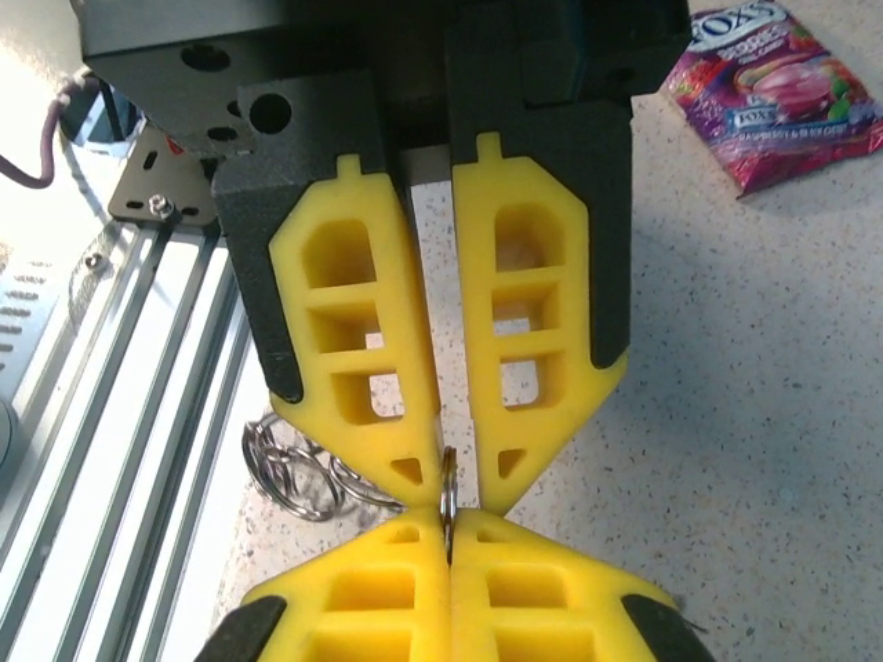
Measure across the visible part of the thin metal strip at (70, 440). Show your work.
Real size: about 2.3 cm
Edges: (49, 432), (89, 447)
Size in pixels = sqrt((89 - 49)^2 + (447 - 432)^2) = 43 px
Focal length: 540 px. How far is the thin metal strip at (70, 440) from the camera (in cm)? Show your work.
Distance from the camera = focal length * real size / size in pixels = 540 * 2.3 / 43 = 28.9 cm
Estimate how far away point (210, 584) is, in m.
0.256
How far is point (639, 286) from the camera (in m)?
0.330
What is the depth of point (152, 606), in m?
0.253
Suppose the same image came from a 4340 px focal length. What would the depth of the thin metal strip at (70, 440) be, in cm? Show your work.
Distance from the camera = focal length * real size / size in pixels = 4340 * 2.3 / 43 = 232.1 cm
